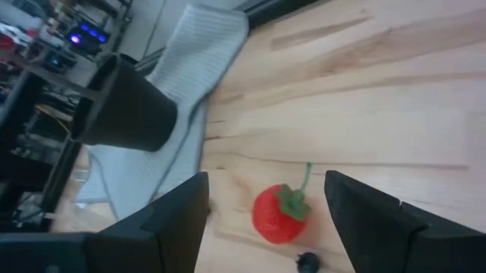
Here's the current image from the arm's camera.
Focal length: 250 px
If this photo were rotated 180 degrees, would the grey cloth at x=140, y=173 end up right of centre?
1: yes
2: no
1

To push the grey cloth at x=140, y=173 off the nearer of the photo's left and right edges, which side of it do I poke, right or left?
1: right
2: left
1

